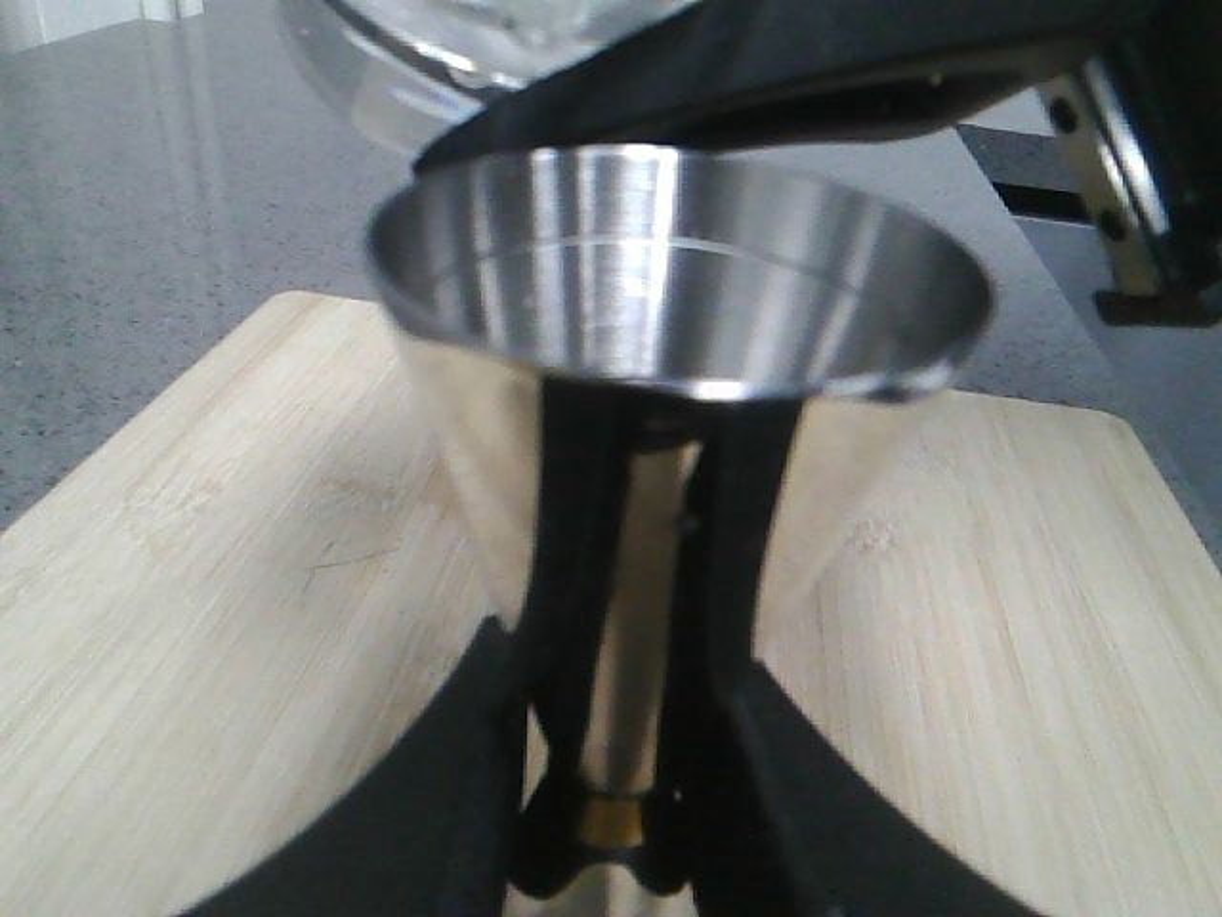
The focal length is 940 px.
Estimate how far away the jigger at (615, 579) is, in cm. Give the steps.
Physical span ~ 7.0 cm
Opposite edges: (615, 146), (615, 862)
Span in the image = 862 - 146 = 716 px
Depth = focal length * physical span / span in the image = 940 * 7.0 / 716 = 9.2 cm
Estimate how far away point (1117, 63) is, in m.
0.10
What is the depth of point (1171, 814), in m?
0.17
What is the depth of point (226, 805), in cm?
15.4
